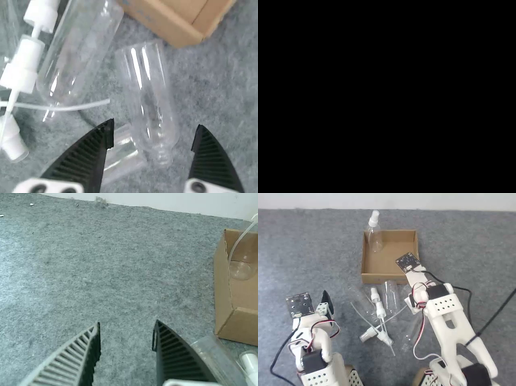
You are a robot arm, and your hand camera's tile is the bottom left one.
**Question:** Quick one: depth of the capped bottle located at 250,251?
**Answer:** 31.9 centimeters

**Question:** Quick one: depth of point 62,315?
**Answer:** 27.4 centimeters

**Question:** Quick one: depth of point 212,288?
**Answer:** 32.2 centimeters

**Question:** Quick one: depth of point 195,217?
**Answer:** 45.0 centimeters

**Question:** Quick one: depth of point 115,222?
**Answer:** 43.0 centimeters

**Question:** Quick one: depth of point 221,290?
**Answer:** 28.3 centimeters

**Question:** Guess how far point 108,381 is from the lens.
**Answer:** 21.9 centimeters

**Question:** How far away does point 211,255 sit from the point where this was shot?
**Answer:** 37.2 centimeters

